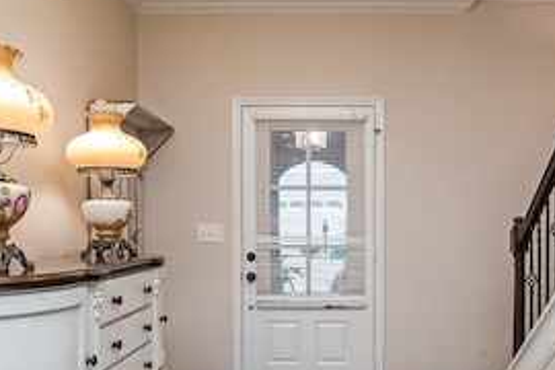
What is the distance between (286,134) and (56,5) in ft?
5.19

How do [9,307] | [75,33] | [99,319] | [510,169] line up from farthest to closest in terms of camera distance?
[510,169] → [75,33] → [99,319] → [9,307]

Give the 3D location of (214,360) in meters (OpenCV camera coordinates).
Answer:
(-0.41, 1.23, 3.84)

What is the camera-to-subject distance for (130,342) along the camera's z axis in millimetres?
2175

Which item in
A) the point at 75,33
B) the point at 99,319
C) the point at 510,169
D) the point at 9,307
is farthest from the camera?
the point at 510,169

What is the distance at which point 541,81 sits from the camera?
146 inches

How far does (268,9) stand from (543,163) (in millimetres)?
2163

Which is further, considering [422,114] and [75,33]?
[422,114]

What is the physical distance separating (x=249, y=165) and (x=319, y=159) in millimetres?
483

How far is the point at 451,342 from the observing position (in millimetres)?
3643

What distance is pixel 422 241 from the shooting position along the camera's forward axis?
147 inches

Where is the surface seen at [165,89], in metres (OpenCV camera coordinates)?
(-0.73, -0.63, 4.02)

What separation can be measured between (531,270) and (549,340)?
31.4 inches

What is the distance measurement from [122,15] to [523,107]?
8.87 ft

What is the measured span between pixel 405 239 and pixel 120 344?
2238mm

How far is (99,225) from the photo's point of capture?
2.41m

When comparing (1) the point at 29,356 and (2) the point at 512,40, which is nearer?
(1) the point at 29,356

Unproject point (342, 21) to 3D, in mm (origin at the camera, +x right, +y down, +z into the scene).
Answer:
(471, -1099, 3908)

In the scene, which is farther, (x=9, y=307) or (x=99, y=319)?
(x=99, y=319)

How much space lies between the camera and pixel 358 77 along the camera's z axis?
387 cm

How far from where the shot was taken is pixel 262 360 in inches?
150

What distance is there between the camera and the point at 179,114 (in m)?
4.00

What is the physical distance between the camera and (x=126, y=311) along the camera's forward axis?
2.14 meters
